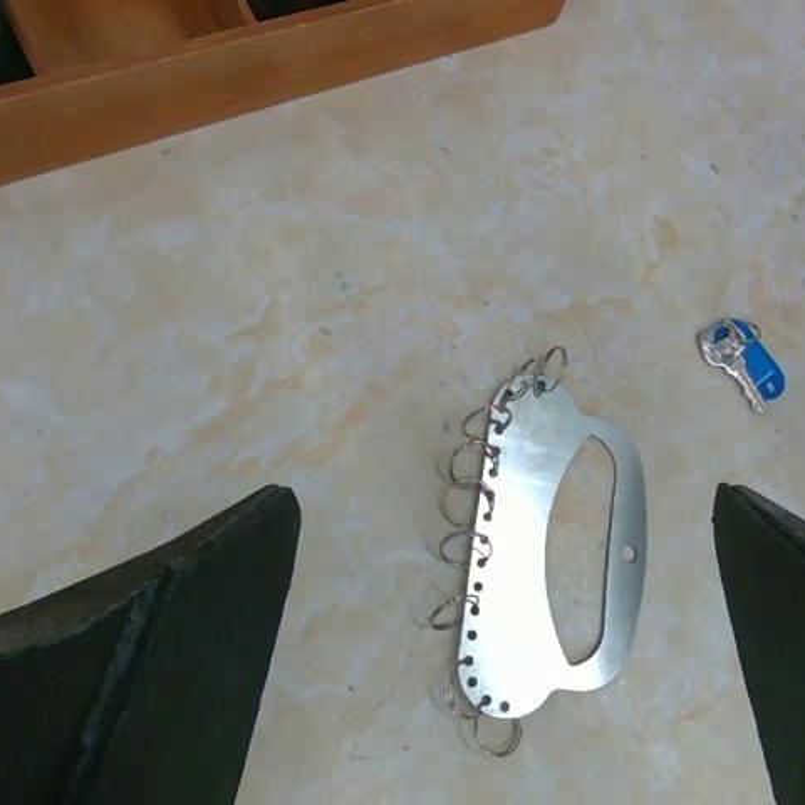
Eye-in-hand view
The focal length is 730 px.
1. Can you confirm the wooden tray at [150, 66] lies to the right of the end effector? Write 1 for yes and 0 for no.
0
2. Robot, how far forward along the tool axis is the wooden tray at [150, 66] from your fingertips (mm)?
About 202 mm.
